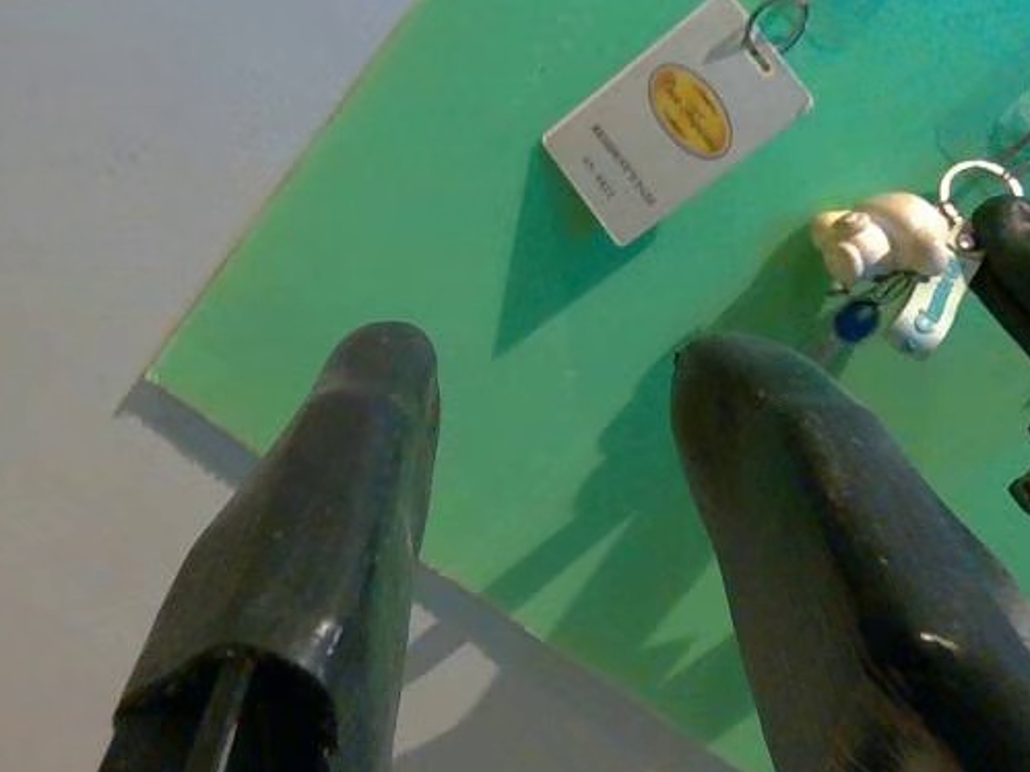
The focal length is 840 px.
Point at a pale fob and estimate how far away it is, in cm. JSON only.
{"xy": [892, 232], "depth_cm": 27.2}
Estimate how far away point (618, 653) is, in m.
0.402
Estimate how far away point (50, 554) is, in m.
0.414
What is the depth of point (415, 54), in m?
0.285
